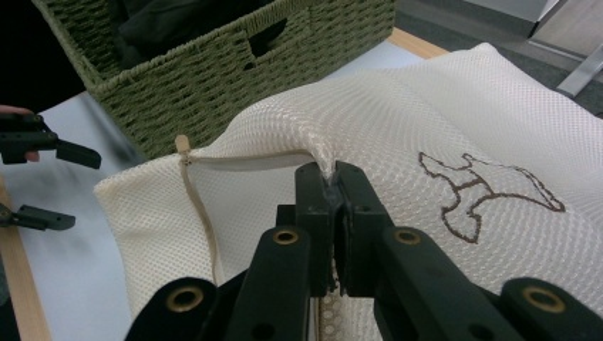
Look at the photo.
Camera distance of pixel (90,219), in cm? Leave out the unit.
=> 32.2
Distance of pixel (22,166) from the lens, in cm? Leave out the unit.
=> 37.1
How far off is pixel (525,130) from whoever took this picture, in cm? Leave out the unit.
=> 31.0
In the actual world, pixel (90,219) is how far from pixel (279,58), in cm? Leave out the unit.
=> 26.4
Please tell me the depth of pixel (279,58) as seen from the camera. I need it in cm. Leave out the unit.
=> 33.9
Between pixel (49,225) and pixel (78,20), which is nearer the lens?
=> pixel (49,225)
